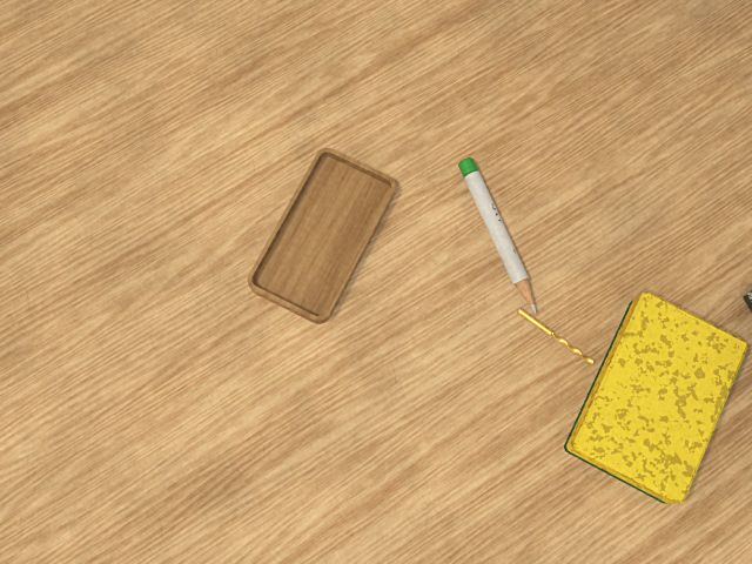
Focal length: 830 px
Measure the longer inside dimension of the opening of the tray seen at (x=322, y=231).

101 mm

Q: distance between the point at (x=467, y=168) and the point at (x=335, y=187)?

86 mm

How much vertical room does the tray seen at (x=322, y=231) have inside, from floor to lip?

8 mm

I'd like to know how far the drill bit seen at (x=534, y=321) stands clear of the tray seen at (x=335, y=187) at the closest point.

104 mm

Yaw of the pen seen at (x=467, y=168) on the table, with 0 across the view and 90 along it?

68 degrees

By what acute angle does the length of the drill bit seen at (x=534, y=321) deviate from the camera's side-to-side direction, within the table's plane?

37 degrees

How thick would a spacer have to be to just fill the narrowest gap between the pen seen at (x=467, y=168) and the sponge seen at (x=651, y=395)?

50 mm

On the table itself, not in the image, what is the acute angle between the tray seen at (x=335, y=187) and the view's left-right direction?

64 degrees

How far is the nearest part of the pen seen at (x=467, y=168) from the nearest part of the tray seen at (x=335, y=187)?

45 mm

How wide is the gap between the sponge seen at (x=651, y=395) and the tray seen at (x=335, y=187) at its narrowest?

163 mm

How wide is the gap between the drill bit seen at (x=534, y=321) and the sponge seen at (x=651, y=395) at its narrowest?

5 mm

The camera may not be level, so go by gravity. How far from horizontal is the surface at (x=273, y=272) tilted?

0 degrees

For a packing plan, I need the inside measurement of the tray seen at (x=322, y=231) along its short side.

51 mm

